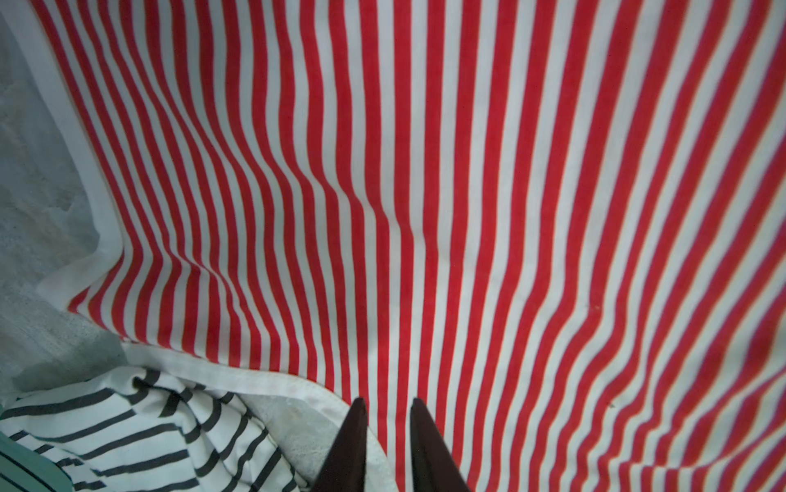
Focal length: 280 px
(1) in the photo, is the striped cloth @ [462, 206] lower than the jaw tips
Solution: no
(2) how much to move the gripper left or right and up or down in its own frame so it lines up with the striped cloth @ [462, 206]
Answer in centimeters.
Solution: right by 2.8 centimetres, up by 5.5 centimetres
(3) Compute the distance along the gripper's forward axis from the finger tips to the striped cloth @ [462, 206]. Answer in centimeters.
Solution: 3.7 centimetres
